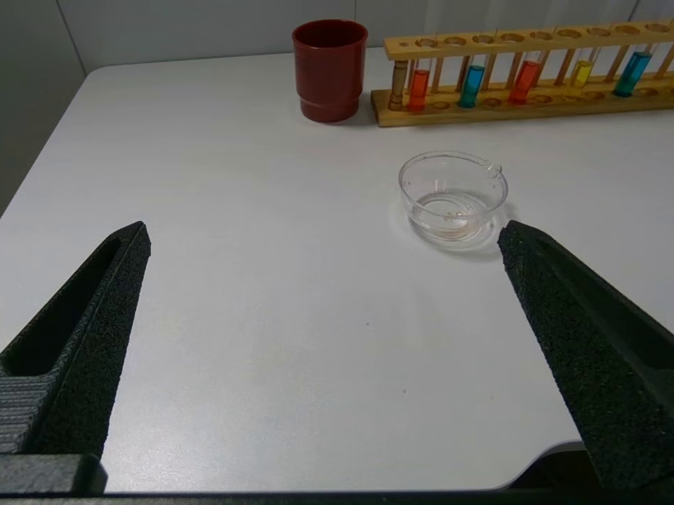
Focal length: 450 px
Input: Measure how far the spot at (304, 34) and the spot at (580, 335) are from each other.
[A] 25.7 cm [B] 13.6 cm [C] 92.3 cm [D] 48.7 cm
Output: D
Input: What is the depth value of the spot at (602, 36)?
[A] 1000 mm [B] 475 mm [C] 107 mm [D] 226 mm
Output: B
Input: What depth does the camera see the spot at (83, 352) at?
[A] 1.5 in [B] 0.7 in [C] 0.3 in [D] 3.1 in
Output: D
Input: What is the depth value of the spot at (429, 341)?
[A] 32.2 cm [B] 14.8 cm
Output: A
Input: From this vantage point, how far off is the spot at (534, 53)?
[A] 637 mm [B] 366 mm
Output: A
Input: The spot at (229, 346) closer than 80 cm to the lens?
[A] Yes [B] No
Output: A
